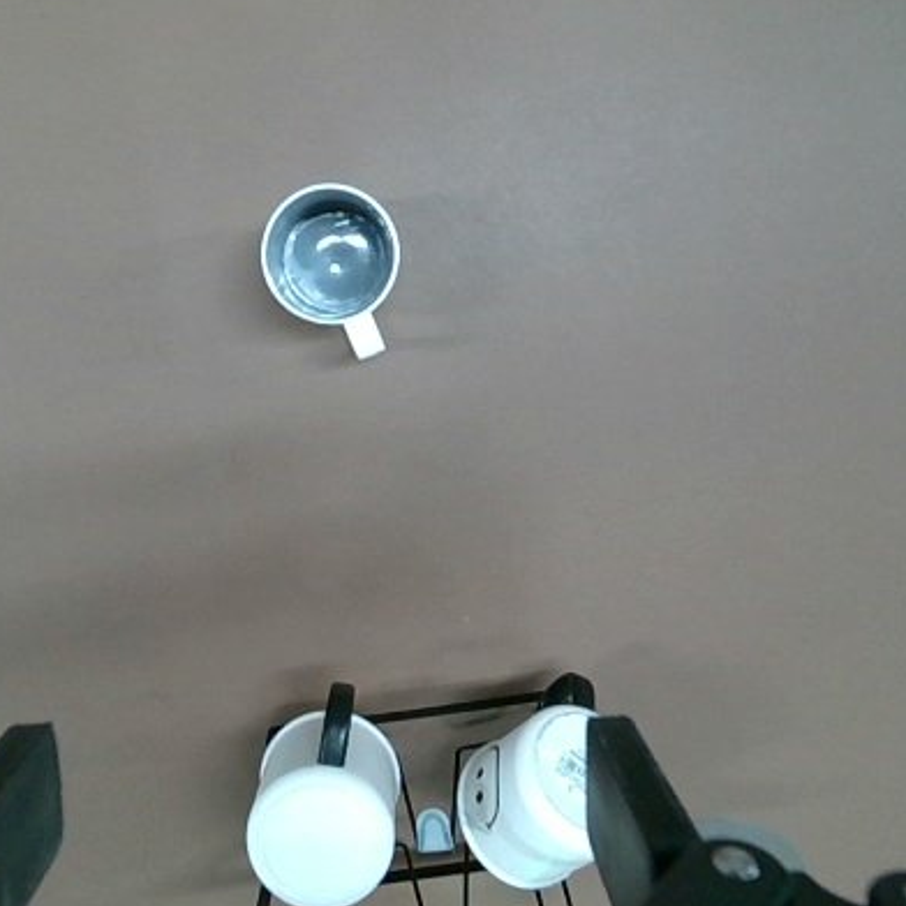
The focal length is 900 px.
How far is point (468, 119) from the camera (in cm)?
60.8
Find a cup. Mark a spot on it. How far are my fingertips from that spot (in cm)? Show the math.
Where the fingertips would meet: pixel (323, 736), depth ≈ 16.4 cm
Cup: pixel (322, 821), depth ≈ 51.5 cm
Forward = object depth - fingertip depth = 51.5 - 16.4 = 35.1 cm
Right of the fingertips ≈ -2.4 cm
Down from the fingertips ≈ 17.8 cm
Total distance = √(forward² + right² + down²) = √(35.1² + (-2.4)² + 17.8²) = 39.4 cm
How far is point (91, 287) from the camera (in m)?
0.621
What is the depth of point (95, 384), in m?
0.630
